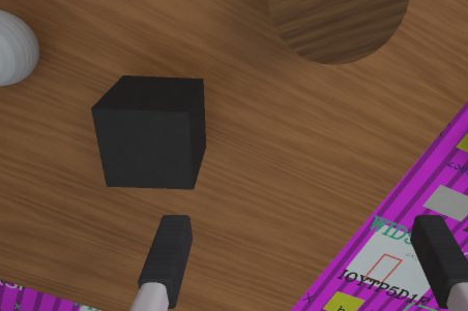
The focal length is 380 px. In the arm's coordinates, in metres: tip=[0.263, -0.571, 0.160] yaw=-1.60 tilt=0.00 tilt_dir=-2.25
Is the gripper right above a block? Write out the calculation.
Block: pixel (151, 132)
Where the gripper would land: (288, 90)
Offset right in the picture ~ -0.070 m
Offset up in the picture ~ -0.002 m
Picture right, in the arm's axes = (cos(yaw), sin(yaw)) = (cos(-1.60), sin(-1.60)) = (-0.029, -1.000)
Picture up, in the arm's axes = (-sin(yaw), cos(yaw)) = (1.000, -0.029)
Move = offset right * picture right + offset up * picture up = -0.070 * (-0.029, -1.000) + (-0.002) * (1.000, -0.029) = (0.000, 0.070) m
Goal = tip + move = (0.263, -0.571) + (0.000, 0.070) = (0.263, -0.501) m
Distance to move = sqrt(0.000**2 + 0.070**2) = 0.070 m
Lined up (within 0.02 m)? 0.070 >= 0.02, so no
